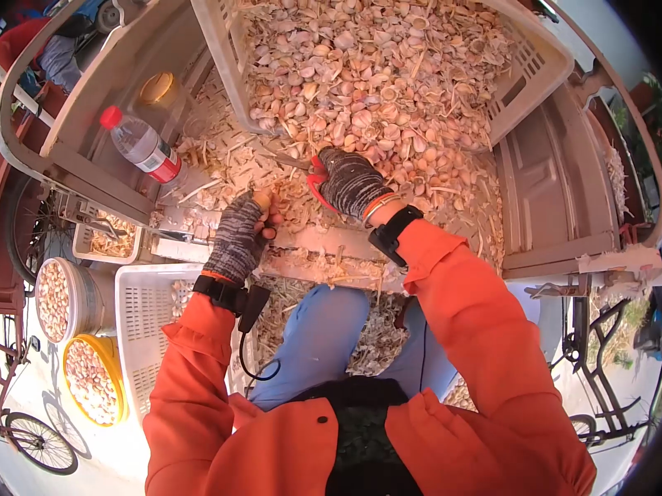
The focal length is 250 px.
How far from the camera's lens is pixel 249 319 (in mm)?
330

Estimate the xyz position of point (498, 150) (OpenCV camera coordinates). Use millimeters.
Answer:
(415, -239, 491)

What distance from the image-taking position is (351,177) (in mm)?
327

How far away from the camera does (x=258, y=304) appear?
13.23 inches

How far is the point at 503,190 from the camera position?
18.47 inches

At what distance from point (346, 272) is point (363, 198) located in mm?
154

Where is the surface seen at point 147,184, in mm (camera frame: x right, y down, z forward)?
(-354, -128, 390)

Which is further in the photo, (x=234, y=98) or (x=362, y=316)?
(x=362, y=316)

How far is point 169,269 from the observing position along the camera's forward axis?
0.55m

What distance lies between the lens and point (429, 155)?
0.43m

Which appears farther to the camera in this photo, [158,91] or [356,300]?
[356,300]

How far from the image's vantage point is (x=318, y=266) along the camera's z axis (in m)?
0.43

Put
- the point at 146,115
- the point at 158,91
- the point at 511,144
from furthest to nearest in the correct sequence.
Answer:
1. the point at 511,144
2. the point at 146,115
3. the point at 158,91

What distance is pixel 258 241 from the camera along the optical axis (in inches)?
14.38

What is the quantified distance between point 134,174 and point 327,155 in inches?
13.83

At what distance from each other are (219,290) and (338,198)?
0.645ft

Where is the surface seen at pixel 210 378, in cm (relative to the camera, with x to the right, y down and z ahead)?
(-13.8, 15.3, 24.4)

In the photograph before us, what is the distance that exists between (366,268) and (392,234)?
13.3 centimetres

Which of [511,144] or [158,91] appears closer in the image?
[158,91]

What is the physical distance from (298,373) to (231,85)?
0.49 meters

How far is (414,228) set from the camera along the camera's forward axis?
29.5 centimetres

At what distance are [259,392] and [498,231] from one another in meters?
0.59

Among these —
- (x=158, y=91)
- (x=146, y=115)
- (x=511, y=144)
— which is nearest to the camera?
(x=158, y=91)
